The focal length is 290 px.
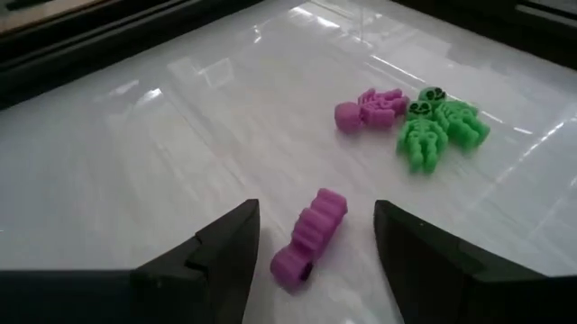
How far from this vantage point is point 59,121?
17.8cm

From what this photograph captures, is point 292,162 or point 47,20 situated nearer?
point 292,162

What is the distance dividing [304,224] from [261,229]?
0.02 meters

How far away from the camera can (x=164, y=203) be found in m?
0.13

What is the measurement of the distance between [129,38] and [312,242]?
0.715 feet

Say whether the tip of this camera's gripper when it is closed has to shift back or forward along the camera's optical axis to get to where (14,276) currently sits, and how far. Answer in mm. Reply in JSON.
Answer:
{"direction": "back", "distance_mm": 74}

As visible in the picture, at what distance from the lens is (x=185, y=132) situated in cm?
15.9

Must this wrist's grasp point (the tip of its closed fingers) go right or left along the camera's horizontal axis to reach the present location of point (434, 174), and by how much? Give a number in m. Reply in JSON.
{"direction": "right", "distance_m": 0.051}

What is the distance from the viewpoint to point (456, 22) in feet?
0.67

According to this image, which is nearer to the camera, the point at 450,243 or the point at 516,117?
the point at 450,243

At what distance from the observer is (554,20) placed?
164 millimetres

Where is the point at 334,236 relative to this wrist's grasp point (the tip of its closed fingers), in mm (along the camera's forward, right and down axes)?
(3, 6, 10)

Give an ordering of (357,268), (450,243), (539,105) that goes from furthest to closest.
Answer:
1. (539,105)
2. (357,268)
3. (450,243)

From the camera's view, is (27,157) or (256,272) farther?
(27,157)

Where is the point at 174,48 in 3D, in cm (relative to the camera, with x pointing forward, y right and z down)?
(22.4, -8.9, -8.9)

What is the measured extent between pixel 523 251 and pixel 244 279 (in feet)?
0.32

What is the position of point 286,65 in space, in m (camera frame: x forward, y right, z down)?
(0.191, -0.002, -0.064)

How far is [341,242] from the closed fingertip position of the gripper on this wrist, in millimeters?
15

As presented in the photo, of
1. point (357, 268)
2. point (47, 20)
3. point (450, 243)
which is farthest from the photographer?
point (47, 20)

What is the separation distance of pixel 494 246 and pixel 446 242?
47mm

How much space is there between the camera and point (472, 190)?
0.12 metres

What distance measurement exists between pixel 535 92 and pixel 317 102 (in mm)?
113

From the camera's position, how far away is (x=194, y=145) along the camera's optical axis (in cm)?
15.2

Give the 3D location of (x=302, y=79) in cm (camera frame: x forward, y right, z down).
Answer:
(17.9, 0.8, -5.1)

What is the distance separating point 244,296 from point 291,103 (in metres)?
0.11

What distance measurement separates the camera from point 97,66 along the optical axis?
21.5 cm

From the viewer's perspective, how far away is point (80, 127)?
172 millimetres
